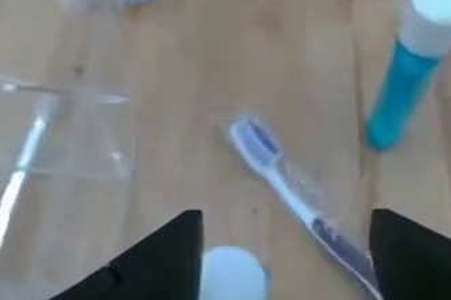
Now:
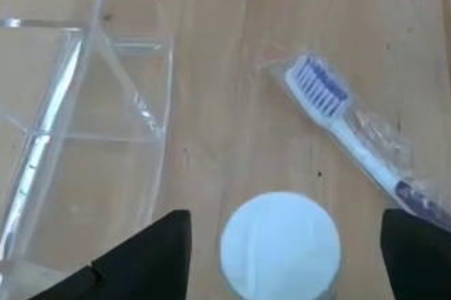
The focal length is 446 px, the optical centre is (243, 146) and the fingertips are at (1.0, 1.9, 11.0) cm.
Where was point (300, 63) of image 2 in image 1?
[243, 121]
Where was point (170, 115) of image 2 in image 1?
[135, 158]
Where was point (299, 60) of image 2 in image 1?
[241, 119]
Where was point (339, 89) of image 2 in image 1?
[272, 144]
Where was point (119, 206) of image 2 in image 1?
[86, 232]
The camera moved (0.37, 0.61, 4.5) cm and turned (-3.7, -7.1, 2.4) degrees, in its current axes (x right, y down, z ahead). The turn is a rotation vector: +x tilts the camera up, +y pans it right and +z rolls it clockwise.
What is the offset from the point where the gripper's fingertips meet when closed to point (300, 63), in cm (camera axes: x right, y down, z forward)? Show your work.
Same point in image 1: (243, 121)
Lens distortion: small
Corrected for the turn = (243, 121) rotated by (3.7, 7.1, -2.4) degrees = (297, 90)
Disparity in y = 90 - 63 = 27 px
Pixels from centre = 90 - 146 = -56 px
Depth = (focal length * move down - pixels from centre * move ahead) / disparity = (446 * 0.61 - (-56) * 4.5) / 27 = (272.06 - (-252)) / 27 = 524.06 / 27 = 19.4 cm
Right of the camera = (x - centre x) * depth / focal length = (300 - 243) * 19.4 / 446 = 2.5 cm
Down from the camera = (y - centre y) * depth / focal length = (63 - 146) * 19.4 / 446 = -3.6 cm
Offset = (right, down, depth) - fingertips = (2.5, -3.6, 19.4) - (1.0, 1.9, 11.0) = (1.5, -5.5, 8.4) cm
Between the fingers? no
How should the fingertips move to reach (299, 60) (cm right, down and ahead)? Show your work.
Same point in image 1: (241, 119)
Lens distortion: small
Corrected for the turn = (241, 119) rotated by (3.7, 7.1, -2.4) degrees = (295, 89)
Disparity in y = 89 - 60 = 29 px
Pixels from centre = 89 - 146 = -57 px
Depth = (focal length * move down - pixels from centre * move ahead) / disparity = (446 * 0.61 - (-57) * 4.5) / 29 = (272.06 - (-256.5)) / 29 = 528.56 / 29 = 18.2 cm
Right of the camera = (x - centre x) * depth / focal length = (299 - 243) * 18.2 / 446 = 2.3 cm
Down from the camera = (y - centre y) * depth / focal length = (60 - 146) * 18.2 / 446 = -3.5 cm
Offset = (right, down, depth) - fingertips = (2.3, -3.5, 18.2) - (1.0, 1.9, 11.0) = (1.3, -5.4, 7.2) cm
Between the fingers? no
